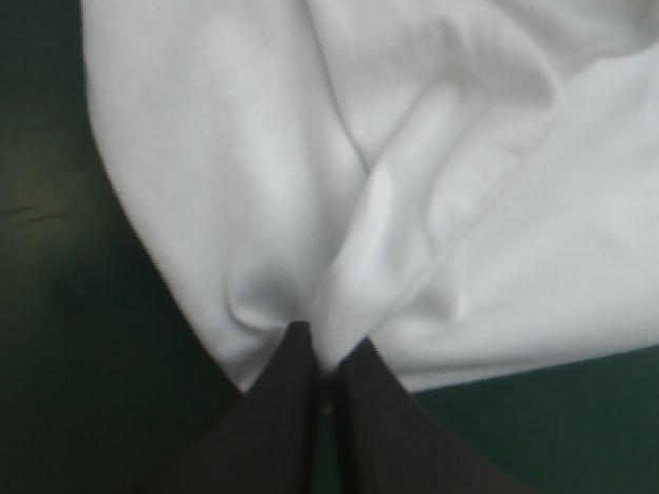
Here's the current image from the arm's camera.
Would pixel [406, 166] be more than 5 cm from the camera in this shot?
Yes

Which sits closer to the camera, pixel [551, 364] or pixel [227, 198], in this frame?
Pixel [227, 198]

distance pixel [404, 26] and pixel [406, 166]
3.1 cm

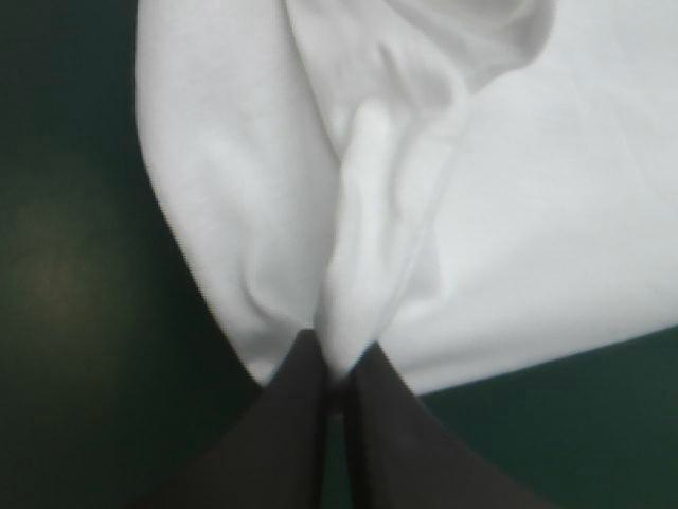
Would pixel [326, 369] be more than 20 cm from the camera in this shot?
No

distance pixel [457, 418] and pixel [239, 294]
7.9 cm

